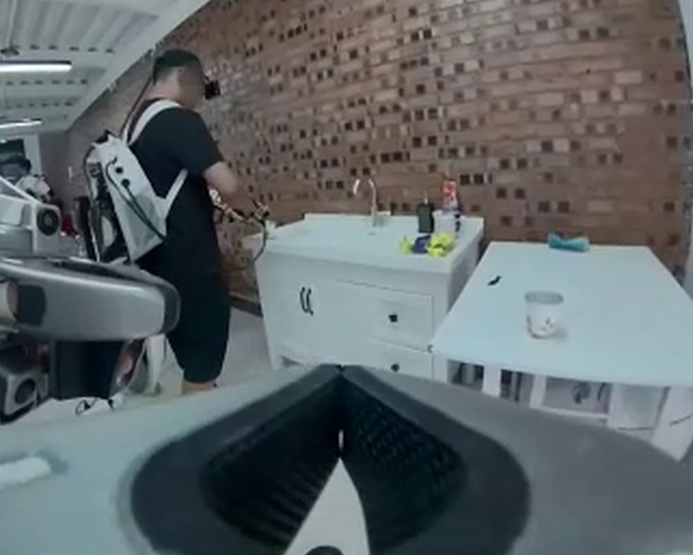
range to point [532, 44] (centimeters): 97
line length the cup at pixel [542, 314] to point [618, 173] (centimeters): 89
additional distance point [618, 173] beyond the cup at pixel [542, 314] (centimeters): 40
depth reading for point [236, 52] (centimeters): 176
viewer distance to point [478, 109] (centimeters): 119
point [227, 147] depth from viewpoint (centimeters): 209
sensor-to-point [55, 147] distance (centimeters): 382
